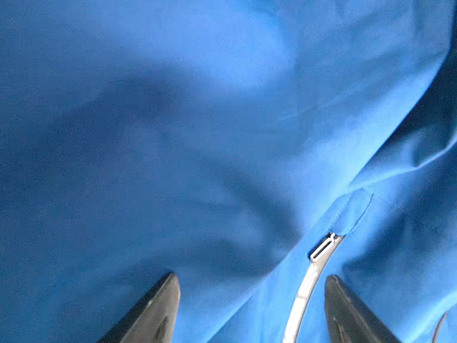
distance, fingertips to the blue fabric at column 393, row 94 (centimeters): 10.2
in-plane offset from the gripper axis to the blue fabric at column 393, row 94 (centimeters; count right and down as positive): 6.1, -7.8
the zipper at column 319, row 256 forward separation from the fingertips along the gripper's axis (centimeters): 4.9
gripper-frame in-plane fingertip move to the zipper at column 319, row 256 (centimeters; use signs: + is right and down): 5.4, 3.6
